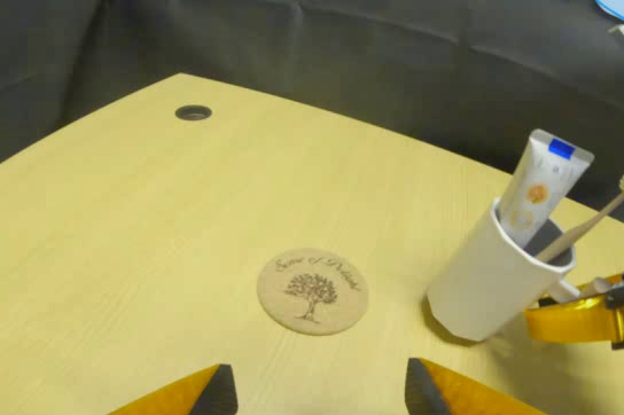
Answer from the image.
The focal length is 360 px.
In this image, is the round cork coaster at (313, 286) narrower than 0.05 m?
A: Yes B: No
B
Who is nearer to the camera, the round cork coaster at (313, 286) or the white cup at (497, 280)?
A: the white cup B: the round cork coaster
A
